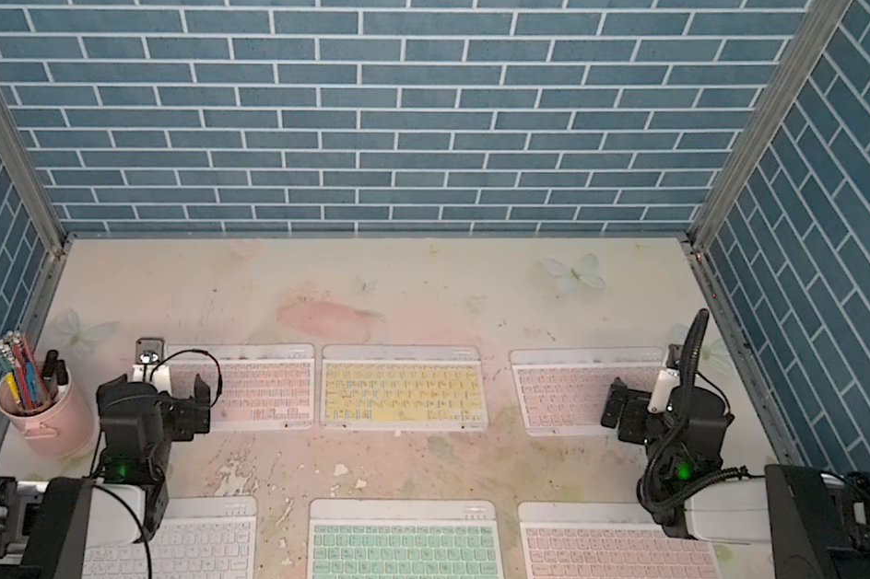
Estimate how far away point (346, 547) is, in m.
0.878
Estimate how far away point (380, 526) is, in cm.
89.4
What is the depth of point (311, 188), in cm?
119.3
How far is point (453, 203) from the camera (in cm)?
122.1
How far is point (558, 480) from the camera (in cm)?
94.0
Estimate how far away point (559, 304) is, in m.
1.157
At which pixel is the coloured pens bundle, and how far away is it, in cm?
(32, 387), 88.3 cm
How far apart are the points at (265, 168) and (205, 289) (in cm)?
23.3
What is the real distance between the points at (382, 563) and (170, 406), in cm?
33.6
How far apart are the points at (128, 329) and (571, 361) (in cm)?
70.9
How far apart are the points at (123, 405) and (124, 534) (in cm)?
13.0
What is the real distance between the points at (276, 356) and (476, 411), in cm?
31.7
